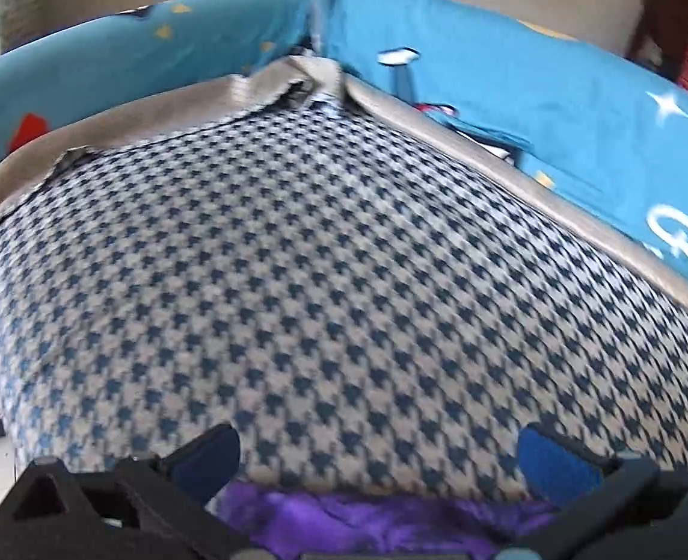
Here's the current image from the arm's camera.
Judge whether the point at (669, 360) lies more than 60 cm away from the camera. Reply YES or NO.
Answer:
NO
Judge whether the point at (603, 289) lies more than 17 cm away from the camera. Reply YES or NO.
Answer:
YES
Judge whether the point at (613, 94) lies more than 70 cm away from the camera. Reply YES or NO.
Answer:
NO
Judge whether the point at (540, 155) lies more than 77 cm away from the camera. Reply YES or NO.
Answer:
NO
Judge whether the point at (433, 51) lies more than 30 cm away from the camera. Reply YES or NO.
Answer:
YES
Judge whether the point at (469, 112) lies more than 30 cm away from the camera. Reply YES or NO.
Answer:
YES
